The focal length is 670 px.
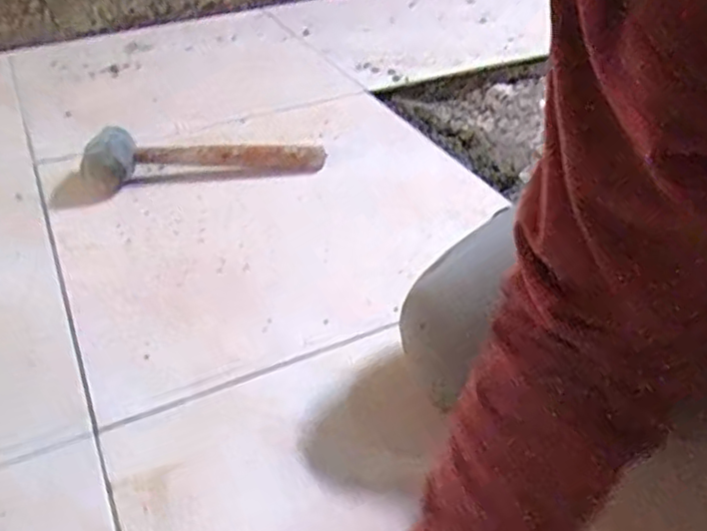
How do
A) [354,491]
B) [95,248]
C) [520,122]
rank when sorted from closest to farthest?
[354,491]
[95,248]
[520,122]

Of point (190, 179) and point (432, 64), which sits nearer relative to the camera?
point (190, 179)

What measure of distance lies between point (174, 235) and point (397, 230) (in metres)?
0.255

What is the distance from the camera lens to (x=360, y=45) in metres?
1.272

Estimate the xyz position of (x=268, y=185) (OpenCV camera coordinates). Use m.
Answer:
(-0.107, -0.101, 0.836)

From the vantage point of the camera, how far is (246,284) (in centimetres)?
68.2

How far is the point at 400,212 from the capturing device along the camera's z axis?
31.38 inches

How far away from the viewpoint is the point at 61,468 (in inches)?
20.10

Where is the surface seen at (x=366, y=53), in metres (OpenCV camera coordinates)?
(0.025, -0.393, 1.238)

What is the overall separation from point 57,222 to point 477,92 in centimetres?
72.3

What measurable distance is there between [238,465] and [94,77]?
0.934 meters

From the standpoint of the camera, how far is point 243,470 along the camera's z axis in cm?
50.6

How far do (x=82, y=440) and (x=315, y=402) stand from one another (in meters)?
0.187

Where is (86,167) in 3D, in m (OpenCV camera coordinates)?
(-0.331, -0.122, 0.827)

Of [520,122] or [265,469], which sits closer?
[265,469]

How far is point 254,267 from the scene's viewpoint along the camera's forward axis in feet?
2.323

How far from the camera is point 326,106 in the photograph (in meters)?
1.046

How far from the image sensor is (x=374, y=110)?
1.053 meters

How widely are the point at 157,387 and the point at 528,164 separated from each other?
24.39 inches

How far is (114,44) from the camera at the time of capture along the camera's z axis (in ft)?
4.525

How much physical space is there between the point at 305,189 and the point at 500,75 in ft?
1.816

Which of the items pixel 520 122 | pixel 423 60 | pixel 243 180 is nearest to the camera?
pixel 243 180

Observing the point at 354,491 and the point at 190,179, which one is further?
the point at 190,179
